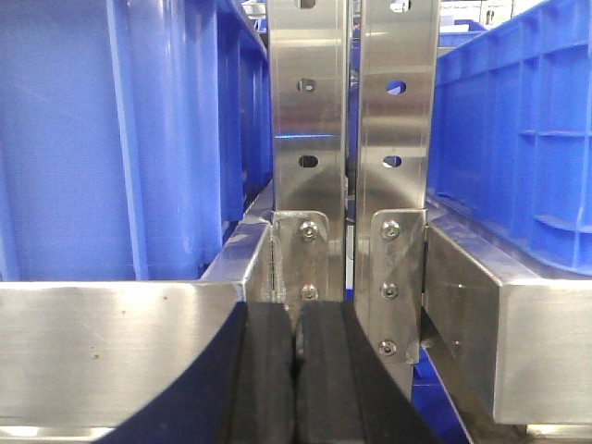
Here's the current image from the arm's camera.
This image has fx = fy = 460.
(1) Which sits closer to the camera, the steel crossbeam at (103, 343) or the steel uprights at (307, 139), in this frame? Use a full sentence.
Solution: Of the two, the steel crossbeam at (103, 343) and the steel uprights at (307, 139), the one nearest the camera is the steel crossbeam.
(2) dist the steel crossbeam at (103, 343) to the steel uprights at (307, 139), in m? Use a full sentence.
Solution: The real-world distance between the steel crossbeam at (103, 343) and the steel uprights at (307, 139) is approximately 0.18 meters.
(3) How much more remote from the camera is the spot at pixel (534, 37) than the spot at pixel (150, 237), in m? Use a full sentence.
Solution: The spot at pixel (534, 37) is more remote from the camera than the spot at pixel (150, 237) by 0.05 meters.
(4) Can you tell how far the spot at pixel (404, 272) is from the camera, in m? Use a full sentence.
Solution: The picture puts the spot at pixel (404, 272) at a depth of 0.34 meters.
